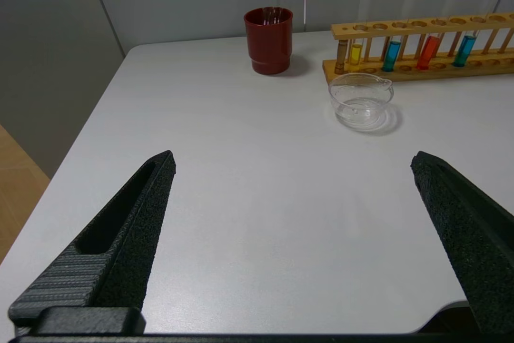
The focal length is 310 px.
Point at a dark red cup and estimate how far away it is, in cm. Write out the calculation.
Pixel: (269, 37)
Edge pixels: (247, 40), (291, 41)
Apparent size = √((291 - 247)² + (41 - 40)²) = 44 px
Real size ≈ 7.3 cm
Distance from the camera = focal length × real size / apparent size = 310 × 7.3 / 44 = 51.4 cm
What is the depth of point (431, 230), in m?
0.309
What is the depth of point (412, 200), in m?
0.337
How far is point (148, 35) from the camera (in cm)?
66.2
